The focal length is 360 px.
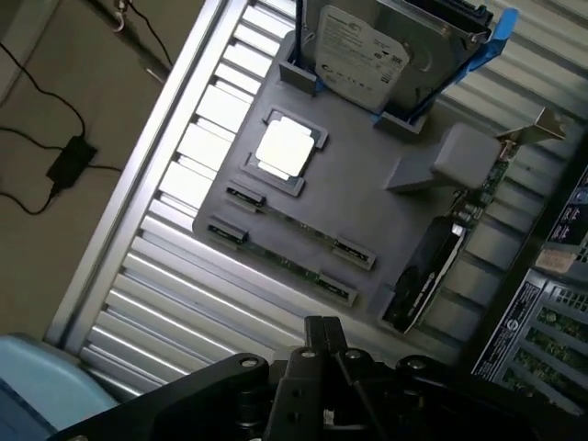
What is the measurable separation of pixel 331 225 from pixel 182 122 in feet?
0.556

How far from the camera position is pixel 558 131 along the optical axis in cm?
20.7

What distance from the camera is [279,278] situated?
0.342 m

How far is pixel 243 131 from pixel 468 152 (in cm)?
20.3

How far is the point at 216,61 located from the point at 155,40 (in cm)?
106.6

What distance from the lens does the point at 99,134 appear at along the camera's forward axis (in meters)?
1.197

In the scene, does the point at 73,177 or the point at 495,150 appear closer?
the point at 495,150

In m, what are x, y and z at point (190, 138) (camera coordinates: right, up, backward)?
(-0.096, 0.081, -0.339)

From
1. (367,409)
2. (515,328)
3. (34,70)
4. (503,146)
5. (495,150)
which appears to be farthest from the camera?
(34,70)

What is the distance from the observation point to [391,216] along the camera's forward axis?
0.329 meters

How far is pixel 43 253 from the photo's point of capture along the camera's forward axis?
4.049ft

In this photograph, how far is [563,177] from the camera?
0.317 m

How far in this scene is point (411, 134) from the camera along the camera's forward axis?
0.295 meters

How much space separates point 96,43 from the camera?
46.78 inches

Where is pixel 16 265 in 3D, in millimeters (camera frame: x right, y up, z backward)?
(-963, -143, -1241)

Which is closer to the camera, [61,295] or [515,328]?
[515,328]

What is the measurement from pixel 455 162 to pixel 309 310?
203mm

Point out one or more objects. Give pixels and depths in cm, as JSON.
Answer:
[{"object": "grey holder", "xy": [367, 175], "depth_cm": 32.8}, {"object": "ram", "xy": [298, 228], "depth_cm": 33.2}, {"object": "upright expansion card", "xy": [441, 257], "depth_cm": 25.7}, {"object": "hard drive", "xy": [363, 50], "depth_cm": 23.2}, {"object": "processor chip", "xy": [288, 149], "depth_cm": 31.5}]
